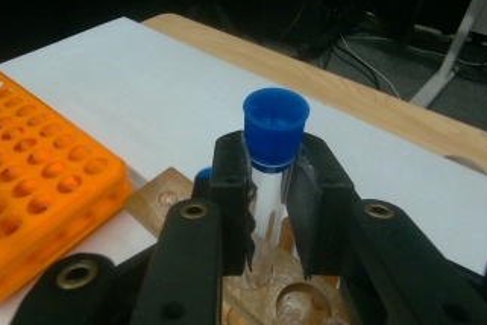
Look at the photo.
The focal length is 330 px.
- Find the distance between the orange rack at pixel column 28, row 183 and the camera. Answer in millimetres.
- It's about 241 mm away.
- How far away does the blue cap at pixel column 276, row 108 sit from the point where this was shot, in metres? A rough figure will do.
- Around 0.07 m.
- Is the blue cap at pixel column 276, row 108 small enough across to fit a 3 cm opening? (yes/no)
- Yes.
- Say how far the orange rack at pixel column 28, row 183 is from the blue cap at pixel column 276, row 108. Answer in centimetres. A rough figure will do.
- Approximately 24 cm.
